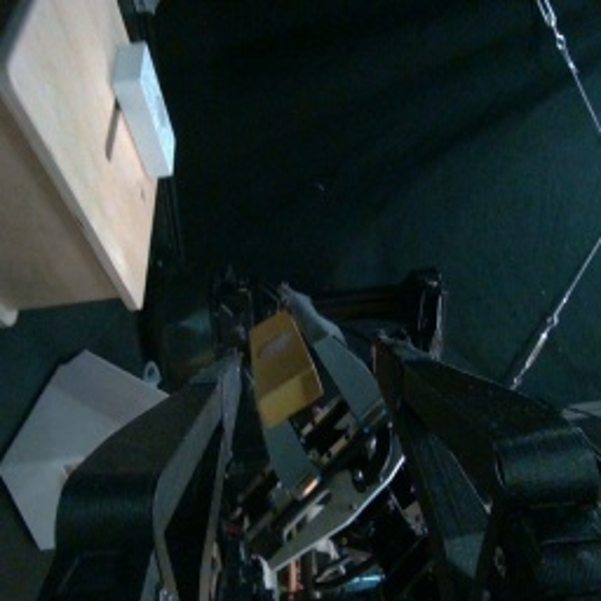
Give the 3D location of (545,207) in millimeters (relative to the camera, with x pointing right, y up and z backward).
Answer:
(481, 141, -719)

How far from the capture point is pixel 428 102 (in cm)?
65.6

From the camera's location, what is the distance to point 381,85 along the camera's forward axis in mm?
644

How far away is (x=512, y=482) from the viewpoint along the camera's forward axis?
0.233 ft

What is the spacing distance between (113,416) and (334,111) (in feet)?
1.726

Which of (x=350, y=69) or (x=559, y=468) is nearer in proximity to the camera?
(x=559, y=468)

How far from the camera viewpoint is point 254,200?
2.229 ft

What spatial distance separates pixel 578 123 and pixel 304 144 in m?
0.516

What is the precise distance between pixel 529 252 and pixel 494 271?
76 mm

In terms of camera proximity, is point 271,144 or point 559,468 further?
point 271,144

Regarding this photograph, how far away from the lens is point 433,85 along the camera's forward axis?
0.650 meters

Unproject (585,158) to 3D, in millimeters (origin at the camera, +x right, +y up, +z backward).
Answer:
(545, 209, -699)

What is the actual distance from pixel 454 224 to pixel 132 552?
2.432 feet

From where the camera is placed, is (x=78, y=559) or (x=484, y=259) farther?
(x=484, y=259)

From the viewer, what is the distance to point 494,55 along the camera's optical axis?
0.644m

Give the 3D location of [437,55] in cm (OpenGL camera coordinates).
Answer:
(23.8, 32.6, -63.8)

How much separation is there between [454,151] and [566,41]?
0.234 m

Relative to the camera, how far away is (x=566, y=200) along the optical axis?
0.718 m

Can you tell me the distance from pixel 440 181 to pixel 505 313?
26.5cm

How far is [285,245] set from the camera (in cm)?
70.4

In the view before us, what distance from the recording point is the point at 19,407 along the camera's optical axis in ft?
0.788
